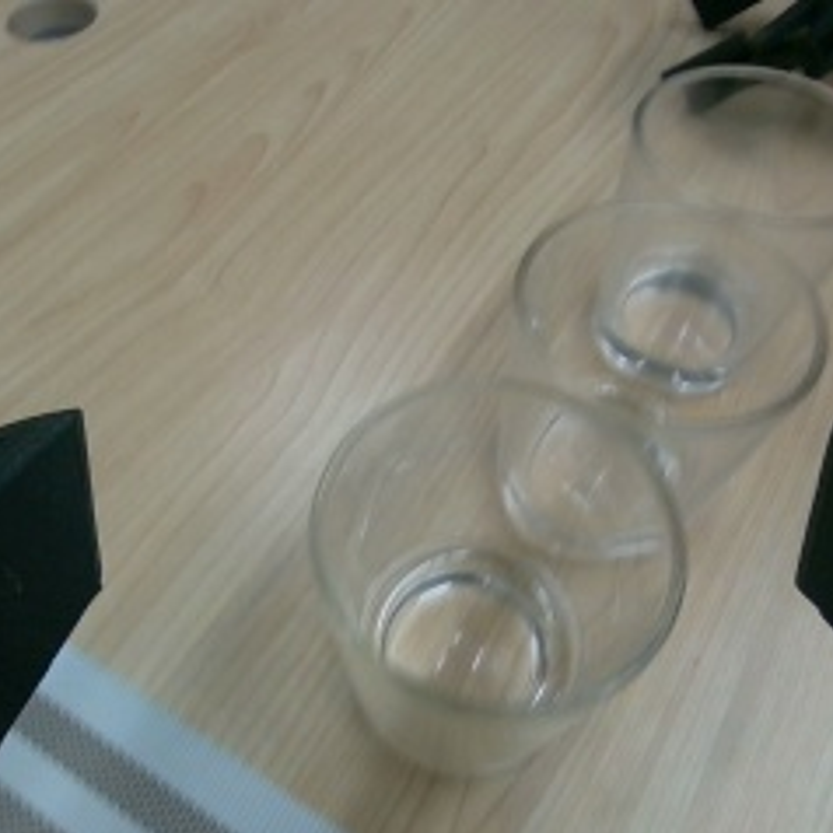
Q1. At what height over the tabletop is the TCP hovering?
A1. The drop is 0.122 m.

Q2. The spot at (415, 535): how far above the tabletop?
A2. Its height is 0.025 m.

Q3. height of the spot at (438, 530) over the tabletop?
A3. Its height is 0.025 m.

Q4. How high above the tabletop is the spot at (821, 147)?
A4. It's 0.069 m up.

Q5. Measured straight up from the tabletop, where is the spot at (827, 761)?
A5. It's 0.000 m up.

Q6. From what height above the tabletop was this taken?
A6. It's 0.220 m up.

